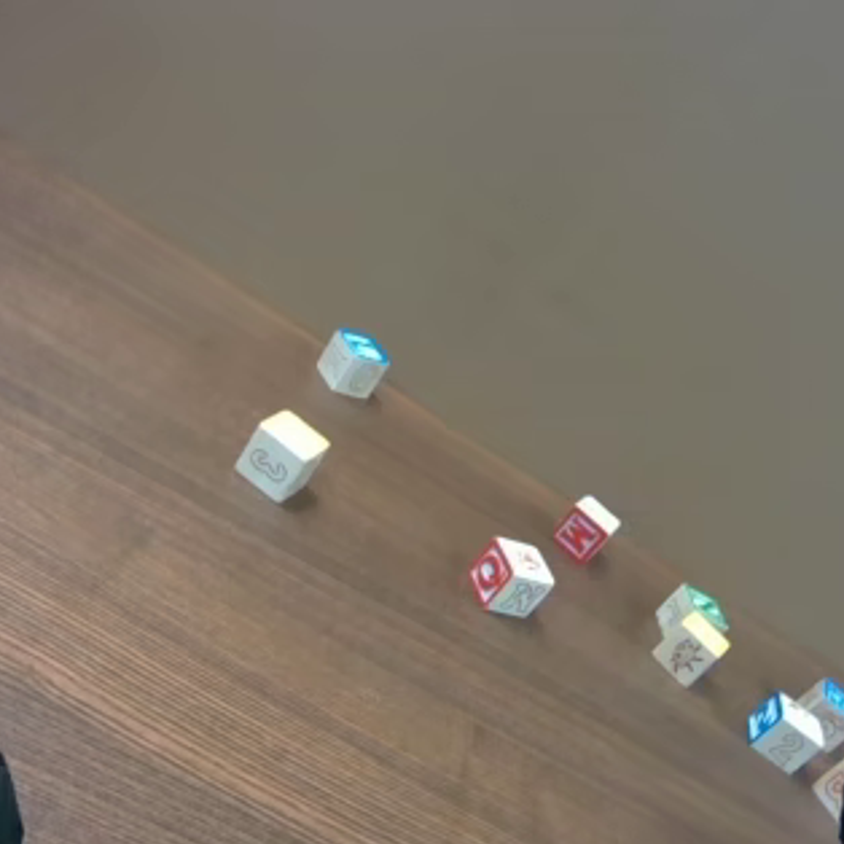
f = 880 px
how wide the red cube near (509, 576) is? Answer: roughly 4.3 centimetres
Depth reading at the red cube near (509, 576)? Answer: roughly 46.0 centimetres
